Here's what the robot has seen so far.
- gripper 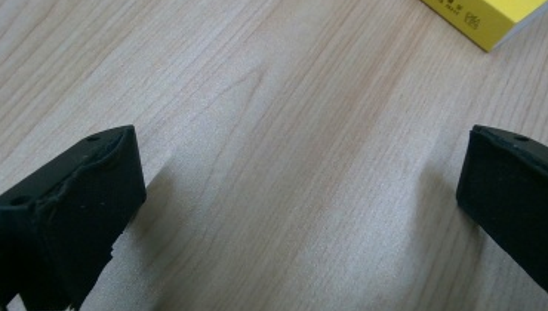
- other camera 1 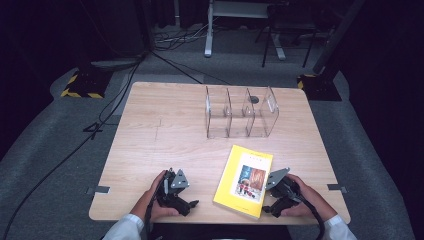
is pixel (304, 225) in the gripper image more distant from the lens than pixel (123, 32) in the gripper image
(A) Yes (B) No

B

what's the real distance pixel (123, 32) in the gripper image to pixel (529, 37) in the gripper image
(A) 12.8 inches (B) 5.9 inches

B

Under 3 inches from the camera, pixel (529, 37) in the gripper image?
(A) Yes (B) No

B

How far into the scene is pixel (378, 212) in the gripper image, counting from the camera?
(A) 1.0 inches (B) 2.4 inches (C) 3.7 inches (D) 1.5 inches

C

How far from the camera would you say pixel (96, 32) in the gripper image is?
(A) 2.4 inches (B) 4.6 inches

B

